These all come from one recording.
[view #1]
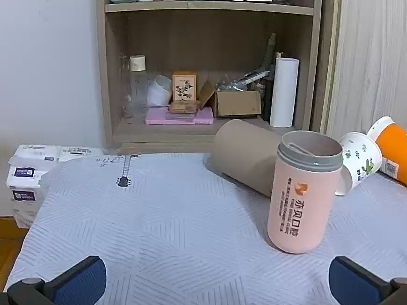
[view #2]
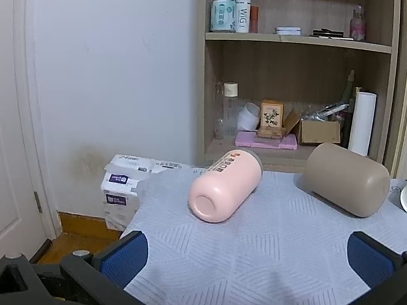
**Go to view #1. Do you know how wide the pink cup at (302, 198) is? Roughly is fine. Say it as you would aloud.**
sixty millimetres

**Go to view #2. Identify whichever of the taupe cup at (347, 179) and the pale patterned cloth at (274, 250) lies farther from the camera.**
the taupe cup

